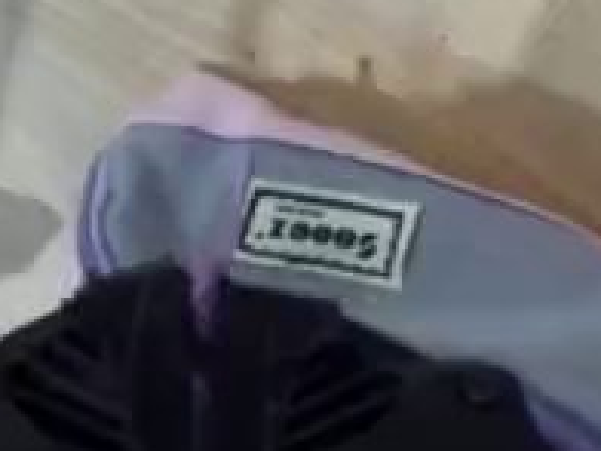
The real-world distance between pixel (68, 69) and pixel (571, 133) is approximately 0.13m.
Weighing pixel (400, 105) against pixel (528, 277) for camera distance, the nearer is pixel (528, 277).
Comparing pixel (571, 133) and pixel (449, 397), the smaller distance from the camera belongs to pixel (449, 397).
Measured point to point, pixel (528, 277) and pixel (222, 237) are 0.07m apart.
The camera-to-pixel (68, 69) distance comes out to 0.30m.
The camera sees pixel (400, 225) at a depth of 0.25m.
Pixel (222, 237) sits 0.25m from the camera.
